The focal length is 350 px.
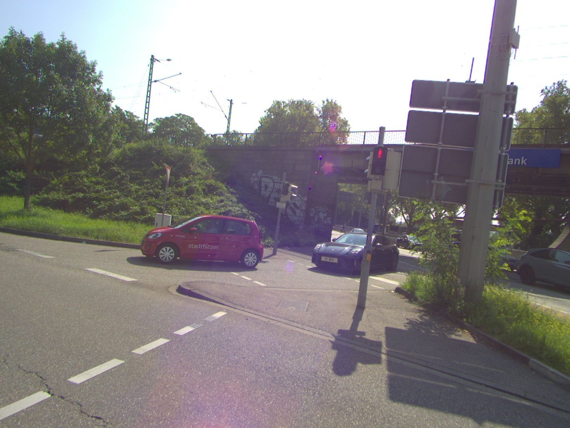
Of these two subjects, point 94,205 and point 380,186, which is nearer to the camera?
point 380,186

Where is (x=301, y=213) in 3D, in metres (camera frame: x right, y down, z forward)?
(1.16, -0.03, 24.49)

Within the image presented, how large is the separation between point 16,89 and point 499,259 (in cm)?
1914

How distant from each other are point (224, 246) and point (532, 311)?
24.8 ft

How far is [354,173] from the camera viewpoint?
84.2 ft

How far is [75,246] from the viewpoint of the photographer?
448 inches

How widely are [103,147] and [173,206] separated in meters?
4.42

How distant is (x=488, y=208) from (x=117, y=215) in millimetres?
16284

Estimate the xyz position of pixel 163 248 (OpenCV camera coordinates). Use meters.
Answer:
(-3.29, 0.91, 9.62)

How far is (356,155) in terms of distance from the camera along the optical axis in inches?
937

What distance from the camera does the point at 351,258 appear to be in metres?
11.8

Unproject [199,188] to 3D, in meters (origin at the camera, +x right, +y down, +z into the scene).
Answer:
(-5.19, -1.51, 21.62)

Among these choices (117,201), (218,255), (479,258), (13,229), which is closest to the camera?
(479,258)

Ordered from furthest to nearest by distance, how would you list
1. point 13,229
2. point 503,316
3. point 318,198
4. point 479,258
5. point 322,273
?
point 318,198 → point 13,229 → point 322,273 → point 479,258 → point 503,316

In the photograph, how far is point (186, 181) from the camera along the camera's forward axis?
21.9 metres

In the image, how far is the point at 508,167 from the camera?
7517 mm

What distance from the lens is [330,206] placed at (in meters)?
23.7

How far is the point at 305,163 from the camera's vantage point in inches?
970

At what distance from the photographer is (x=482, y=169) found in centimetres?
703

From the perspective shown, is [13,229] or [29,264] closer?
[29,264]

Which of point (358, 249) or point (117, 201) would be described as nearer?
point (358, 249)

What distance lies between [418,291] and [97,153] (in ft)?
57.5

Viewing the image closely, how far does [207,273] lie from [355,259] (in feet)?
17.0
